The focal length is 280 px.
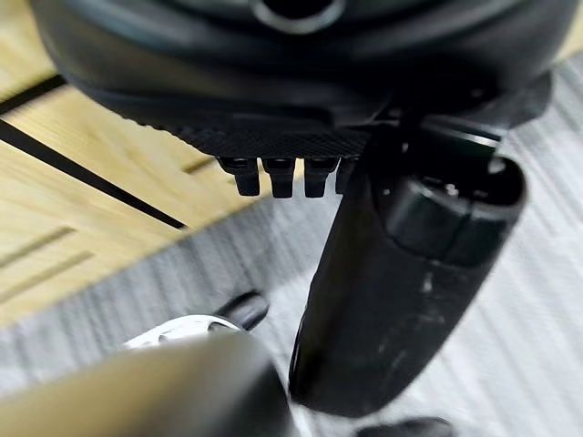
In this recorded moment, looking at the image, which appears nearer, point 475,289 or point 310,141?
point 475,289

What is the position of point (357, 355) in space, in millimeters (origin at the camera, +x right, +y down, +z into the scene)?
(13, 31, 67)

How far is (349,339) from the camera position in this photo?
65 mm

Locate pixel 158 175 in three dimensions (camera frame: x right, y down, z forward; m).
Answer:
(-0.180, -0.064, 0.341)

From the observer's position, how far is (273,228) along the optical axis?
0.651 m

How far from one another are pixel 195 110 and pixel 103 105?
0.022m

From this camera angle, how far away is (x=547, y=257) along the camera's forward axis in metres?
0.619

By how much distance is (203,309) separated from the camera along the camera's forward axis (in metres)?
0.617

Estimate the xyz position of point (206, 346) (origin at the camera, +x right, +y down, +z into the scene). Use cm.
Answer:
(-2.8, 3.4, 8.0)

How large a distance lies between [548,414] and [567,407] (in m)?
0.045

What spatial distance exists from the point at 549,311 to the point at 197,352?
30.55 inches

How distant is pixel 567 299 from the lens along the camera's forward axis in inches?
23.55

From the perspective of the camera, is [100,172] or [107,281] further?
[107,281]

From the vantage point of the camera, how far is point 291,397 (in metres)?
0.090

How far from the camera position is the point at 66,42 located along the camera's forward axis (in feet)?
0.155

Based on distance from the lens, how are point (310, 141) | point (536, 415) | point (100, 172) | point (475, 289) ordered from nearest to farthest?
point (475, 289) → point (310, 141) → point (100, 172) → point (536, 415)

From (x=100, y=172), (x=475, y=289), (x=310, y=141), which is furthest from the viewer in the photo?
(x=100, y=172)

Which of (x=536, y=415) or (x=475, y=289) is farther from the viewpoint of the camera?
(x=536, y=415)

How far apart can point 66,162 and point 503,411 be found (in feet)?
2.682

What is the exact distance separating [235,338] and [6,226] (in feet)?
1.157

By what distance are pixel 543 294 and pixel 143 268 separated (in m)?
0.895

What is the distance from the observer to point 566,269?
61.2 cm

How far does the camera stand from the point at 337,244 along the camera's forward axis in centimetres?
6.1
